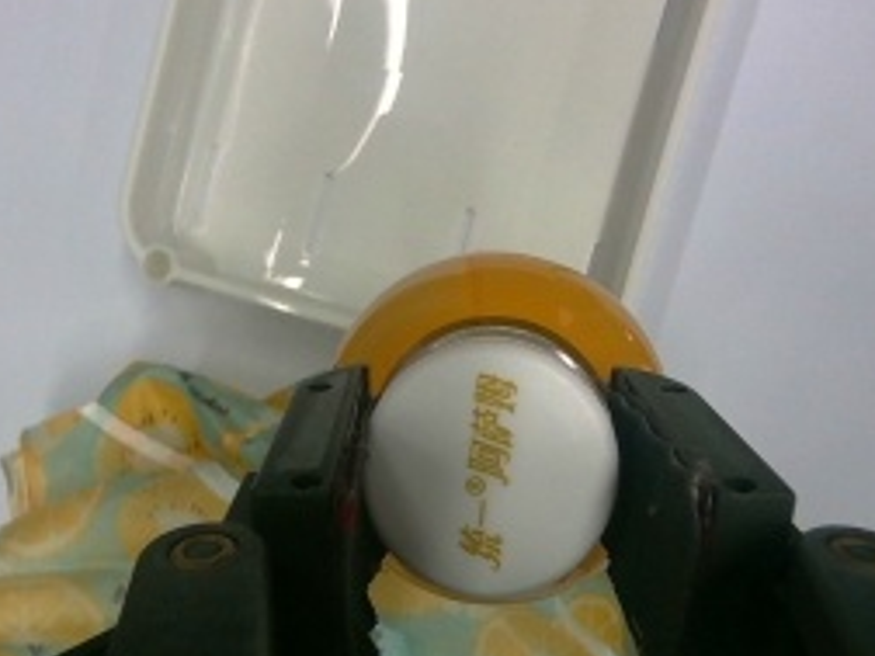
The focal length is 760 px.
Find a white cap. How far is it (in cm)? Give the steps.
Position in the image: (494, 452)
Endpoints: (491, 331), (491, 598)
Size in the image = 598 - 331 = 267 px
Actual size ≈ 3.4 cm
Distance from the camera = focal length · actual size / size in the image = 760 · 3.4 / 267 = 9.7 cm
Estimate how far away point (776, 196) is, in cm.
29.8
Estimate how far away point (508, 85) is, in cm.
31.0
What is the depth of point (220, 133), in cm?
33.2
